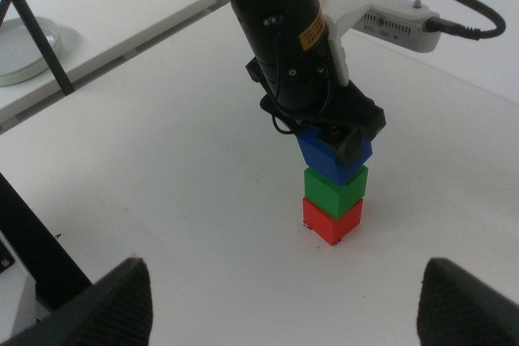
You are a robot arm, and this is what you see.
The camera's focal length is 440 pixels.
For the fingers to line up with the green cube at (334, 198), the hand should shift 68 mm right.
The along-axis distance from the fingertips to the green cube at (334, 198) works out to 323 mm.
